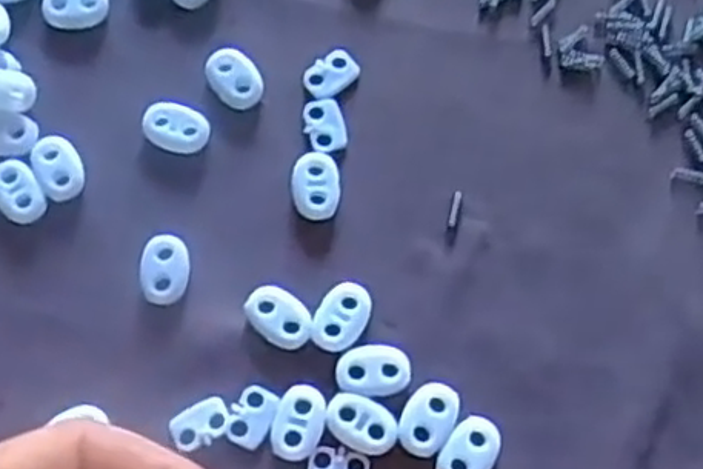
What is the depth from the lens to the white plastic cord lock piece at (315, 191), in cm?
32.3
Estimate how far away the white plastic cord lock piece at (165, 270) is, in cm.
31.6
